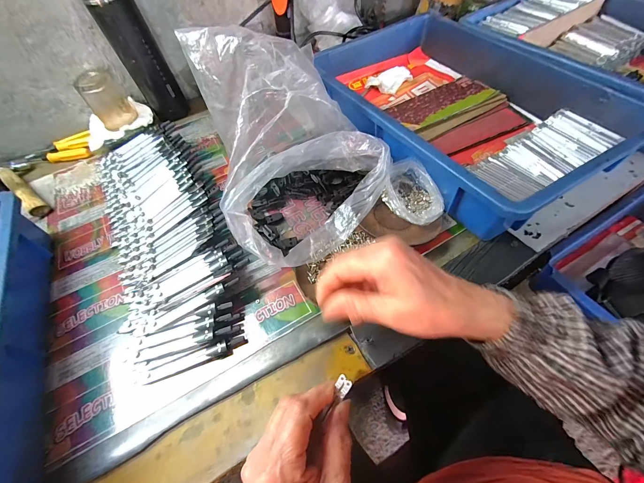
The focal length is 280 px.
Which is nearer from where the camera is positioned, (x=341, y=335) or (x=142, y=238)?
(x=341, y=335)

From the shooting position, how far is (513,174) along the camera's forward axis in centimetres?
38.2

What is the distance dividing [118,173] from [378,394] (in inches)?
32.71

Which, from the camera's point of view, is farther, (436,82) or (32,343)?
(436,82)

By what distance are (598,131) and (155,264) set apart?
611mm

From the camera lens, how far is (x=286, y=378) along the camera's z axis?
0.28m

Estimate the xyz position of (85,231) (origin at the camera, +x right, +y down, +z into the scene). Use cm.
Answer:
(-34.5, -1.5, 40.6)

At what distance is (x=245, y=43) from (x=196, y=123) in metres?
0.27

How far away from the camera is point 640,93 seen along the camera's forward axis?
0.35m

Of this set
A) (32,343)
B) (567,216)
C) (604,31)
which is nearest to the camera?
(32,343)

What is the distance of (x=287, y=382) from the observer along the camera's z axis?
27.5 cm

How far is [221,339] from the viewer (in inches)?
11.53

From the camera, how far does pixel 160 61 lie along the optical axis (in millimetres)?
479

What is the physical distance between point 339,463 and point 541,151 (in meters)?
0.46

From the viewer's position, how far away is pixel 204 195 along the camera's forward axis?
368 millimetres

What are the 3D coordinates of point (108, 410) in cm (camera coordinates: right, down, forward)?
(-21.3, 16.8, 27.7)

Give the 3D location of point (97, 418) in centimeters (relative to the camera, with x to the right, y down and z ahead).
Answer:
(-22.1, 17.4, 27.4)

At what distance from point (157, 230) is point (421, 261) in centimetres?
32.8

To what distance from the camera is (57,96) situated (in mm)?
473

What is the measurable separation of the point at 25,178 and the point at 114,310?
1.144 feet

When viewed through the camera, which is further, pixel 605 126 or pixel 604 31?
pixel 604 31

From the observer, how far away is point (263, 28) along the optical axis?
559mm

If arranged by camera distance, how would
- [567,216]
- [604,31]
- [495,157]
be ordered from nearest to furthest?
[567,216], [495,157], [604,31]
